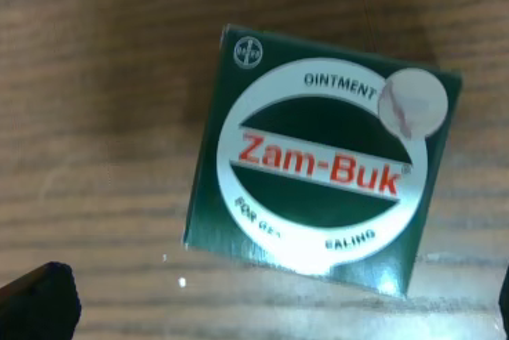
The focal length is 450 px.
The true width of the green box is 6.2 centimetres.
